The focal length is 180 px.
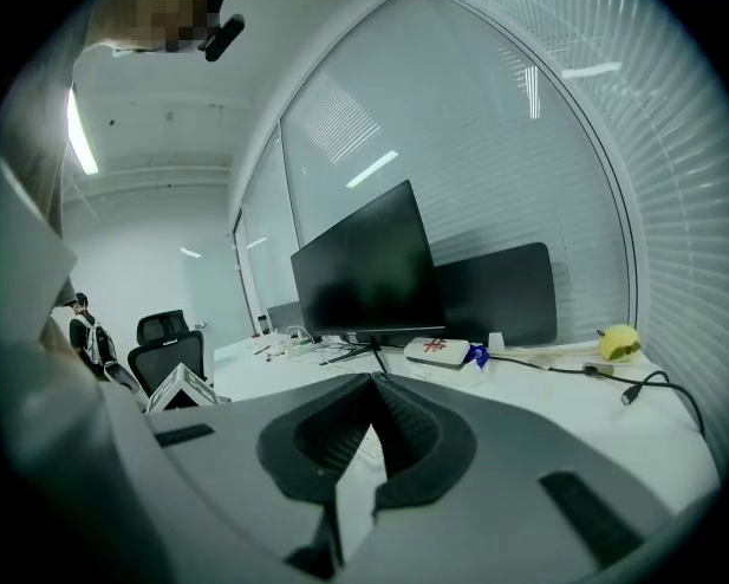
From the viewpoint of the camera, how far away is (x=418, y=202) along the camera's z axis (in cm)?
50.5

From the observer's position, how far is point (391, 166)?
0.531 m

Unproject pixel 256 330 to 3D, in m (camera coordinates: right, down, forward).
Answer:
(-1.664, 0.601, 2.521)

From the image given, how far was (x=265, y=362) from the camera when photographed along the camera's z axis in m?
0.821

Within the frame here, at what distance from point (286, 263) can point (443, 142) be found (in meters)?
1.119

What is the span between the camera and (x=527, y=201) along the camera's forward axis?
11.99 inches

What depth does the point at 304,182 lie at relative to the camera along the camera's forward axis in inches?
35.16

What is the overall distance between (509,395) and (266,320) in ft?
6.401

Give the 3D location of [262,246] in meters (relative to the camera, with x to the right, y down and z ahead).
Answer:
(-0.924, -0.408, 1.476)

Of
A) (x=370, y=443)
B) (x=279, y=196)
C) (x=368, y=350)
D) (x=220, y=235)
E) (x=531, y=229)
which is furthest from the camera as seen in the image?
(x=220, y=235)

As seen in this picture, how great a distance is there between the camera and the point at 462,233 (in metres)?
0.439

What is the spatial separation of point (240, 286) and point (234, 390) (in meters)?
2.535

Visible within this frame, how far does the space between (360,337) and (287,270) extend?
2.516ft

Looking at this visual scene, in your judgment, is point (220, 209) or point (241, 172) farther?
point (220, 209)

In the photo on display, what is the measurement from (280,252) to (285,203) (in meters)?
0.344

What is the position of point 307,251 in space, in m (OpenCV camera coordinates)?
(-0.222, -0.159, 0.672)

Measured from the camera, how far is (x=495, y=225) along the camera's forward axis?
37.4cm

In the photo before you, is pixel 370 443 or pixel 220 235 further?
pixel 220 235

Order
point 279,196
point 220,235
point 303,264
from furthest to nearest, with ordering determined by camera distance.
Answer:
point 220,235, point 279,196, point 303,264

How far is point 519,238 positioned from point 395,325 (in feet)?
1.268

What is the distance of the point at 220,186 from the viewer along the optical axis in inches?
94.51

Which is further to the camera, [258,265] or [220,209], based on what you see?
[220,209]

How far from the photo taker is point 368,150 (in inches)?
22.65
